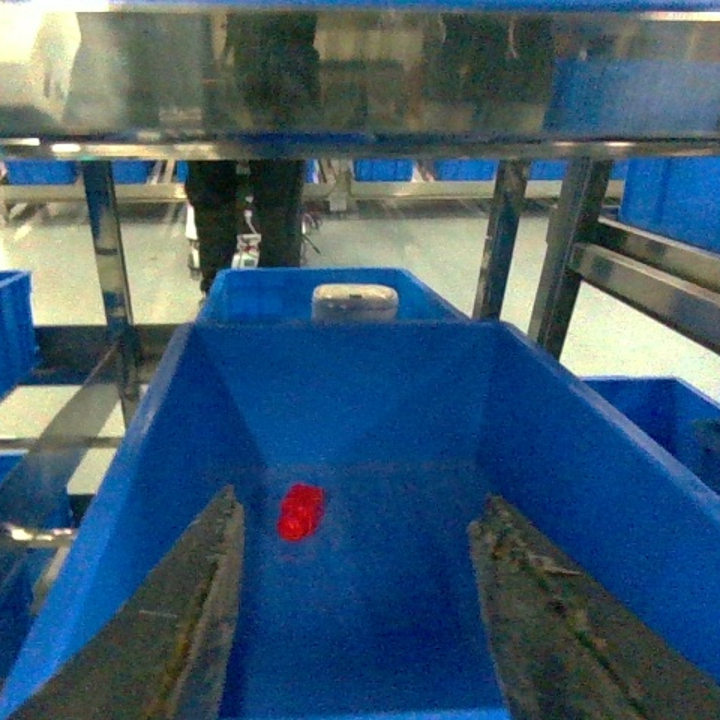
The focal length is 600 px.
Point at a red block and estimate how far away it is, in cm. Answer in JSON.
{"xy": [297, 512], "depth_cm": 57.2}
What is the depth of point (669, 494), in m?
0.364
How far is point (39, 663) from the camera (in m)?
0.233
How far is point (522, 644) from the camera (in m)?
0.080
